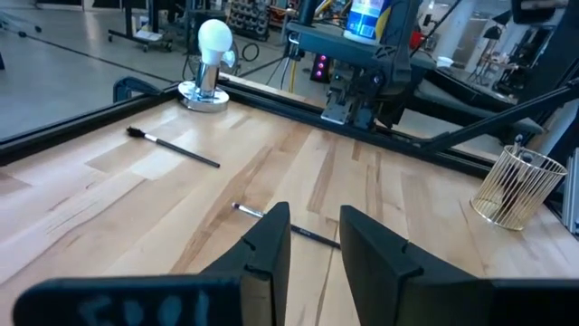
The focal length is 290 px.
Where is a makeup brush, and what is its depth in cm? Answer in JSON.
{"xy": [136, 132], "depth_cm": 41.9}
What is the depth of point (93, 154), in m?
0.362
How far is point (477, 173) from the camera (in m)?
0.564
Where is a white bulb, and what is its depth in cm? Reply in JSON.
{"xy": [215, 37], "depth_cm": 50.3}
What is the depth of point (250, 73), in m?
3.525
